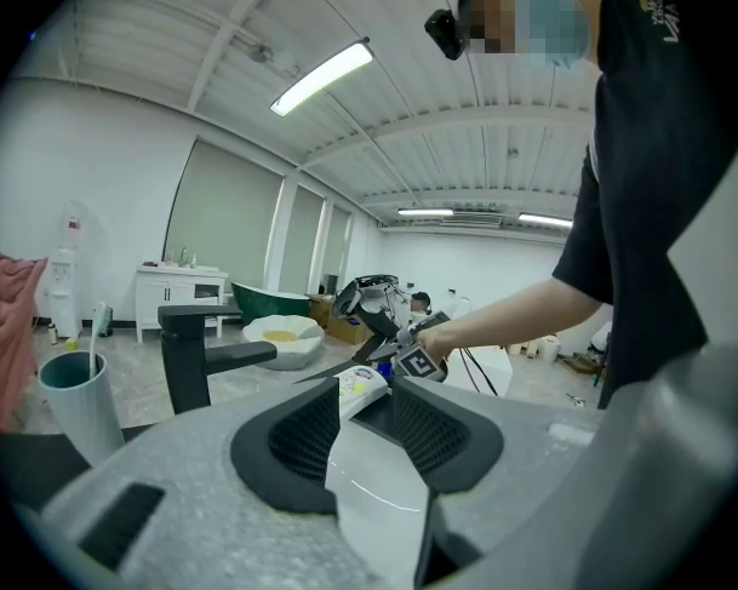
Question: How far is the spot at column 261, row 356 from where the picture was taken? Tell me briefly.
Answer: Looks like 0.7 ft.

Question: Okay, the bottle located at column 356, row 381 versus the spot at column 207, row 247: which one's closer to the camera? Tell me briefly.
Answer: That would be the bottle located at column 356, row 381.

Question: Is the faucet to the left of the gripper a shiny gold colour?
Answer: No, the faucet is black.

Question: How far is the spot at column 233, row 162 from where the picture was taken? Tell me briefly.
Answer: The spot at column 233, row 162 sits about 6.4 ft away.

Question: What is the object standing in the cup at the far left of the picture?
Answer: It is a toothbrush.

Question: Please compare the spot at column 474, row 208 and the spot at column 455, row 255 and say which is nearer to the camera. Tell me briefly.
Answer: The spot at column 474, row 208 is in front.

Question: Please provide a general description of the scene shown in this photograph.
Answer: The photograph shows a wide, distorted view of a spacious white room with a corrugated ceiling, strip lights and tall covered windows. A gripper occupies the foreground, while a person in dark short sleeves stands at the right with an arm extended towards the centre. Bathroom-style furnishings, including a faucet, a cabinet and a bathtub, are visible on the left and in the background.

